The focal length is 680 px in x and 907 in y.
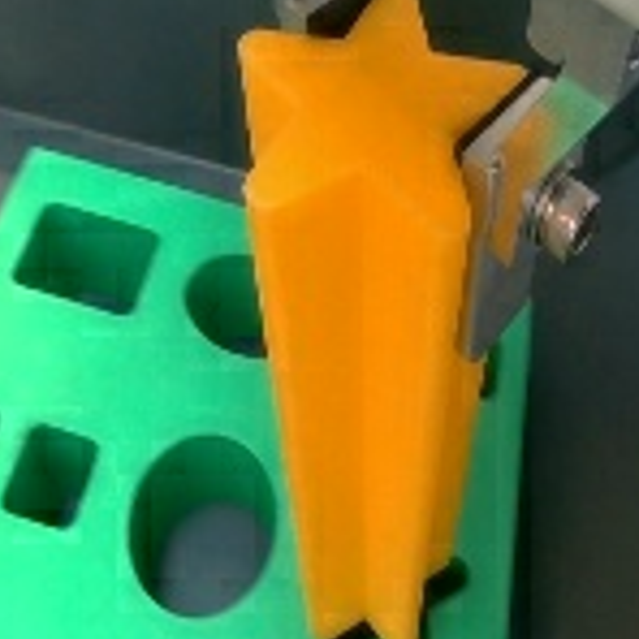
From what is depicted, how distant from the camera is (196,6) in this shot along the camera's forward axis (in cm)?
34.5

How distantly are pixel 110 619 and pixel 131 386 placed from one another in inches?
2.68

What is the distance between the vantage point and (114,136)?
39.1 centimetres

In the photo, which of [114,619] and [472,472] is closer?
[114,619]

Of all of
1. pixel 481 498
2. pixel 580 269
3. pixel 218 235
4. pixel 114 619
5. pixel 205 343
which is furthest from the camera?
pixel 580 269

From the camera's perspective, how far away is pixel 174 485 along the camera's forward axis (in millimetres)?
270

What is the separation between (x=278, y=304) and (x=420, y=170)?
0.102ft

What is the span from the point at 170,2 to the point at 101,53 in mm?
48

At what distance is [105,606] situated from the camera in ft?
0.756

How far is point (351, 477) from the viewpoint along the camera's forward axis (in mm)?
160

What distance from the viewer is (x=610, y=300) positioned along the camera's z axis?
29.9 centimetres

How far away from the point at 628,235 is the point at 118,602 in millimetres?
248

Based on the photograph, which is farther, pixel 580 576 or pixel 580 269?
pixel 580 269

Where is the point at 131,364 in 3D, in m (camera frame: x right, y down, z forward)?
(-0.073, 0.014, 0.271)

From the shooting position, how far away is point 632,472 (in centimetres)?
25.4

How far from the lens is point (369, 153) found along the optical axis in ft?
0.381

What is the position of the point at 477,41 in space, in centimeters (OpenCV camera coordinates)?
(7.6, -10.0, 32.2)

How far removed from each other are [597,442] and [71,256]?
0.243 metres

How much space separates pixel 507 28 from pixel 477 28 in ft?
0.046

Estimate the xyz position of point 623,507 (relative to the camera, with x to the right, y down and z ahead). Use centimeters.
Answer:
(11.9, 5.5, 25.1)

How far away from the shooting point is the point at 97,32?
36.3cm

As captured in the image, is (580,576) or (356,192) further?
(580,576)

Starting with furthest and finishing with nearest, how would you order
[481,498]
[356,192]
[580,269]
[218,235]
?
1. [580,269]
2. [218,235]
3. [481,498]
4. [356,192]
